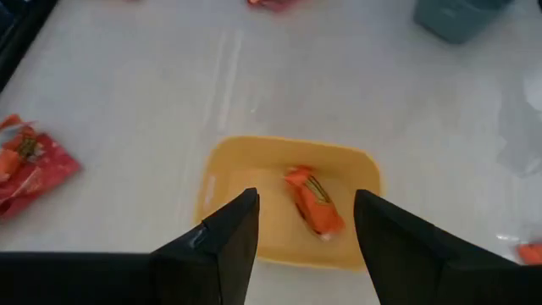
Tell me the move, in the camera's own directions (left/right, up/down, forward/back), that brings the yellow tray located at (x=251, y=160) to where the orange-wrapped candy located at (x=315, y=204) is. right 6 centimetres, down 4 centimetres, back 2 centimetres
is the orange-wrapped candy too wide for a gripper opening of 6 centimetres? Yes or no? no
